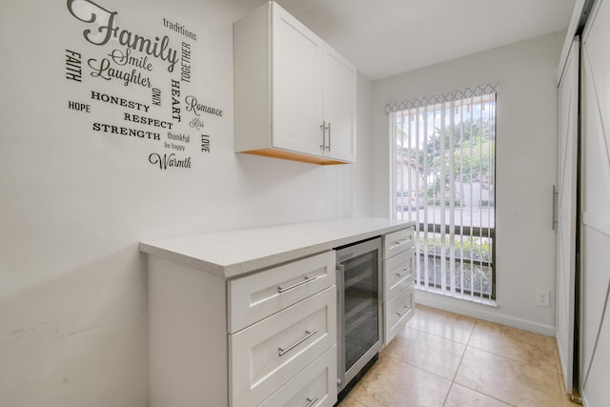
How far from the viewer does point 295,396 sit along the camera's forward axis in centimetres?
117

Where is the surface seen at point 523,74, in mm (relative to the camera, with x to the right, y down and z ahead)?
(1803, -1060, 2316)

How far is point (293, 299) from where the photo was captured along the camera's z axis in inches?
44.4

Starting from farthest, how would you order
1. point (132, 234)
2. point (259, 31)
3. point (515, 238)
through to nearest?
point (515, 238) > point (259, 31) > point (132, 234)

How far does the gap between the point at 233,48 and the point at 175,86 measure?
469 millimetres

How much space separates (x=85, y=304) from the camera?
3.73 feet

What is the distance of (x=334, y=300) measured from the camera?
4.45 feet

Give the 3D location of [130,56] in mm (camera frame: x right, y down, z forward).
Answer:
(-775, -651, 1246)

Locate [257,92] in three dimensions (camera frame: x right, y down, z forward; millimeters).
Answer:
(-260, -609, 1548)

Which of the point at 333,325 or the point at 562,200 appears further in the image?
the point at 562,200

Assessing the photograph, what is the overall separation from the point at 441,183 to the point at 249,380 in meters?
2.42

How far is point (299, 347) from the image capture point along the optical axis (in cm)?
118

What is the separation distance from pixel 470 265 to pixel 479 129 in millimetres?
1235

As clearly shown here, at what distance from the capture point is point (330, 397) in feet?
4.44

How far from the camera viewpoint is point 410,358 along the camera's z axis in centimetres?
194

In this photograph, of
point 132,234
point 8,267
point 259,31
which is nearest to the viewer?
point 8,267

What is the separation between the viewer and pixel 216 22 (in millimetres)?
1592

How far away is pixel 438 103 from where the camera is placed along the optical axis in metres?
2.68

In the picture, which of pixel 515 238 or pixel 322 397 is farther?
pixel 515 238

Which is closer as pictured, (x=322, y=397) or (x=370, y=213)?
(x=322, y=397)

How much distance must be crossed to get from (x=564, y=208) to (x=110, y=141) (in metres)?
2.66

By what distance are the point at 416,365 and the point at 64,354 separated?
1.91m

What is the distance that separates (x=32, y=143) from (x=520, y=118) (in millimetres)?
3101
